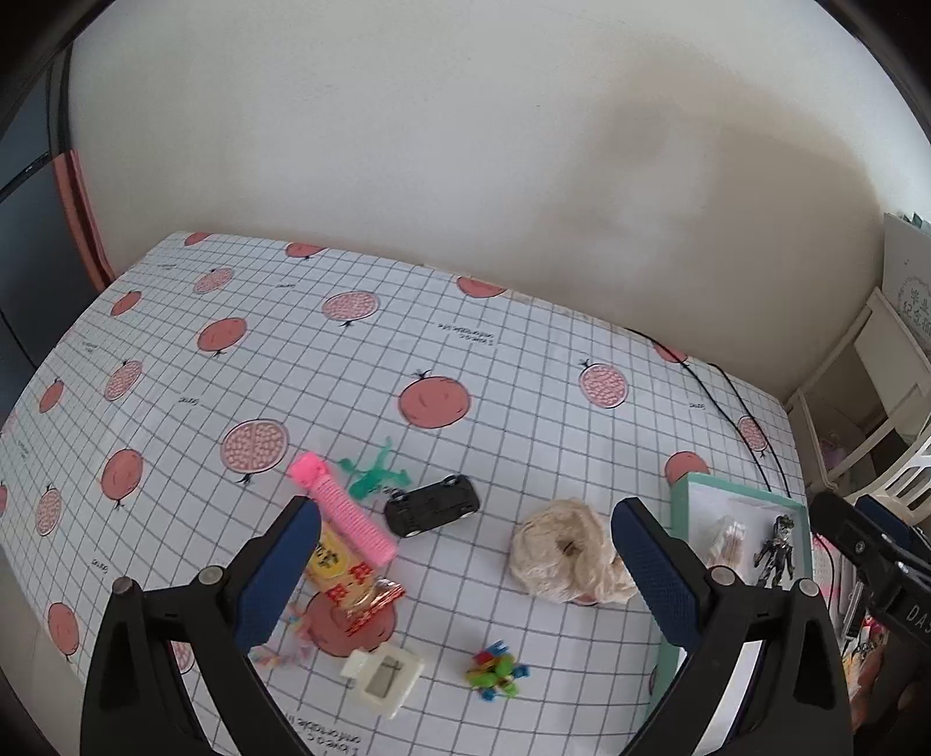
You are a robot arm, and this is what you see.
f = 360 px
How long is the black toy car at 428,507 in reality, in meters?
0.074 meters
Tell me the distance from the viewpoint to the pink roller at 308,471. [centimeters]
26.9 centimeters
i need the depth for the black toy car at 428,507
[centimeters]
26.6 centimeters
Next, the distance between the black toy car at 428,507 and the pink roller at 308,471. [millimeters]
102 millimeters
